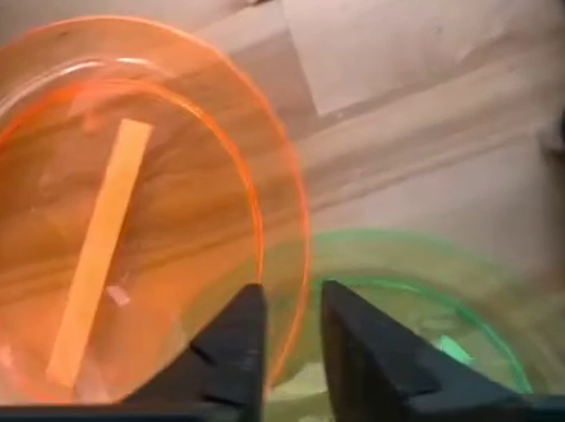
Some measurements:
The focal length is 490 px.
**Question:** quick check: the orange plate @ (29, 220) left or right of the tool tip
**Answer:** Left

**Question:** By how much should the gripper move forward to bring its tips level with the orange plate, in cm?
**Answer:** About 8.2 centimeters

